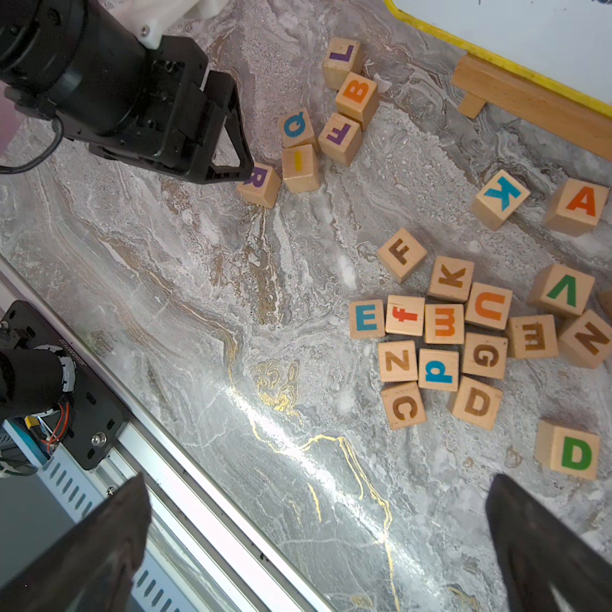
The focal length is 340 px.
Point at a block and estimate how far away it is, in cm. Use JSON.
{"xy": [565, 451], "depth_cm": 24.5}
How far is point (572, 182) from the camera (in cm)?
26.6
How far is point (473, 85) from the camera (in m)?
0.27
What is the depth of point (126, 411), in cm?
35.6
